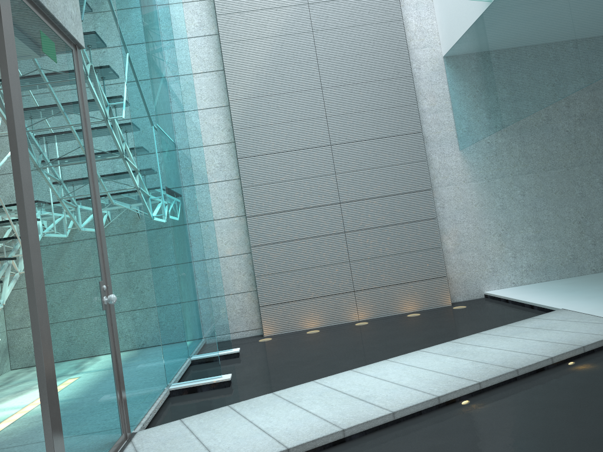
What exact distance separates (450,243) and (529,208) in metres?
0.98

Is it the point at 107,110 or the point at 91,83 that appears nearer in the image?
the point at 91,83

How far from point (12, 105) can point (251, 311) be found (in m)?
3.95

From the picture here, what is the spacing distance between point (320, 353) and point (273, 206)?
1782mm

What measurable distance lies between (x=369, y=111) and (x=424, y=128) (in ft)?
2.28

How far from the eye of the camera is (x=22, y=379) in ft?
15.5

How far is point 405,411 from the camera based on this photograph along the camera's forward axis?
96.3 inches

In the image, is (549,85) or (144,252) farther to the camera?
(549,85)

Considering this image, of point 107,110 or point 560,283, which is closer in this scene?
point 107,110

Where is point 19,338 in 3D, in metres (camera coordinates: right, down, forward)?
(-2.90, 1.35, 5.36)

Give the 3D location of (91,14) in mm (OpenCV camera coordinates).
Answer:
(-1254, -1156, 3117)

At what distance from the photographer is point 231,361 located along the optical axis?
14.4 ft

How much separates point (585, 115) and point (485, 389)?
4396 millimetres

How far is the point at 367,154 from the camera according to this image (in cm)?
554

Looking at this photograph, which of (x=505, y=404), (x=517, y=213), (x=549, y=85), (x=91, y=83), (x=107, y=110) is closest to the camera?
(x=505, y=404)

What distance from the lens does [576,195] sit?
582cm

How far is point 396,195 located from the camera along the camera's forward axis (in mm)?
5517

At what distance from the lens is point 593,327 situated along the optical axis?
341 cm

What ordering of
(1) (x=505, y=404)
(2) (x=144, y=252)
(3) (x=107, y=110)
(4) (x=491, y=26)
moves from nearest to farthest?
(1) (x=505, y=404)
(3) (x=107, y=110)
(2) (x=144, y=252)
(4) (x=491, y=26)

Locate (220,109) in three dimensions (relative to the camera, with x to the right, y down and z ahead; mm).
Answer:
(-879, -1072, 5665)

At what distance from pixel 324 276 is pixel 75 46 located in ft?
11.2

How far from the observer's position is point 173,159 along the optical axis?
146 inches

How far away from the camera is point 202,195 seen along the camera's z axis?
464cm
